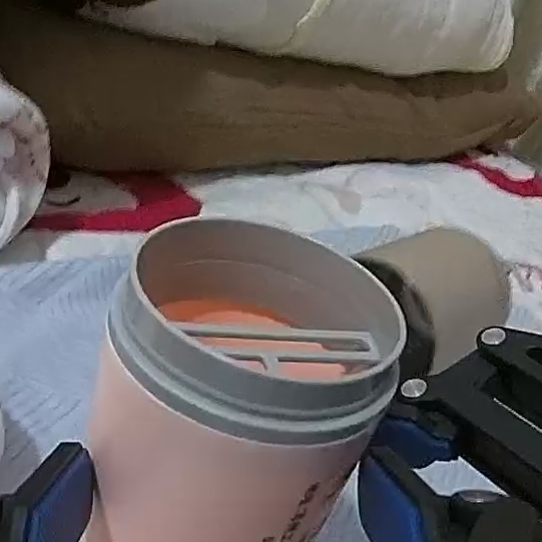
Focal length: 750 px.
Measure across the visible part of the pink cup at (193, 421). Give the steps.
Actual size ≈ 5.2 cm
Opposite edges: (93, 404), (363, 451)
Size in the image = √((363 − 93)² + (451 − 404)²) = 274 px
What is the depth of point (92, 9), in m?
0.491
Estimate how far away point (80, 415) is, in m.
0.298
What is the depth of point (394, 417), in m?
0.178
